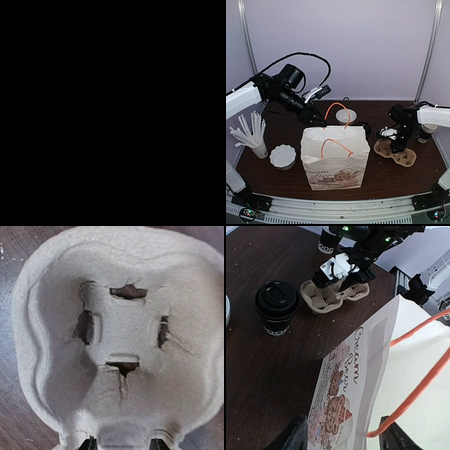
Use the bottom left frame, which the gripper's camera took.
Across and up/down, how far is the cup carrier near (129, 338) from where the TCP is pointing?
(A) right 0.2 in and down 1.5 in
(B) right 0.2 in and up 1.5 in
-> B
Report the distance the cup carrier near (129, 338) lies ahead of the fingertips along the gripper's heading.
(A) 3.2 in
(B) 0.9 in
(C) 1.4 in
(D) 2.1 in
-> D
